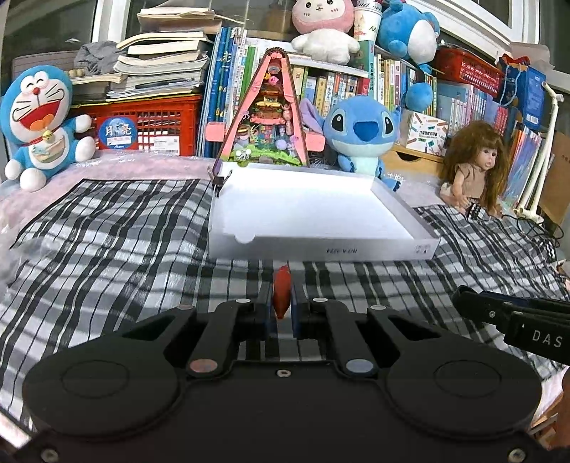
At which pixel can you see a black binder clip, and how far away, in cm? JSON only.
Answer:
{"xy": [217, 178], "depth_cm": 37.6}

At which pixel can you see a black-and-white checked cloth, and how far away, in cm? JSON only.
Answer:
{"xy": [107, 232], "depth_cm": 27.8}

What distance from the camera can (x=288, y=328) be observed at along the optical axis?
8.55 inches

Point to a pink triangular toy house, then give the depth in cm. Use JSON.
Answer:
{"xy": [265, 114], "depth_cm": 44.1}

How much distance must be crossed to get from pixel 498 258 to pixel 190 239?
19.59 inches

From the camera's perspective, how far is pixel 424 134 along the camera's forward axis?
22.30 inches

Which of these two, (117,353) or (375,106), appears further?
(375,106)

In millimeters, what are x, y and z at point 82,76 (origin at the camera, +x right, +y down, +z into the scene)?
(-442, -325, 390)

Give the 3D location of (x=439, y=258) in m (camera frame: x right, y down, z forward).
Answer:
(0.226, 0.050, 0.335)

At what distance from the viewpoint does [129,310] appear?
192 millimetres

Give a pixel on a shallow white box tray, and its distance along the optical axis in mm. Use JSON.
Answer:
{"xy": [321, 249], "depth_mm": 286}

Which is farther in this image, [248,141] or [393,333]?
[248,141]

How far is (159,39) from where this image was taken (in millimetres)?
383

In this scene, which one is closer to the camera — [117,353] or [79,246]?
[117,353]

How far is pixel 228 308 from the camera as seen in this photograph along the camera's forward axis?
3.66 inches

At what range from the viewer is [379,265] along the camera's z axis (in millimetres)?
306

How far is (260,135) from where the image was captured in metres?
0.47

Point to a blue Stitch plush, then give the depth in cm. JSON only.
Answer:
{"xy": [360, 132], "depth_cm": 44.5}

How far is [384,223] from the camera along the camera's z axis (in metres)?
0.40

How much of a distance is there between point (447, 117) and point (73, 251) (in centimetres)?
81.2

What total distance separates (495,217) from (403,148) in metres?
0.29

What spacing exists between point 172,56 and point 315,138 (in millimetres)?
330

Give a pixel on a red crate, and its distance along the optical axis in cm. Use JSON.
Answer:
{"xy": [157, 125], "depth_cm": 49.1}
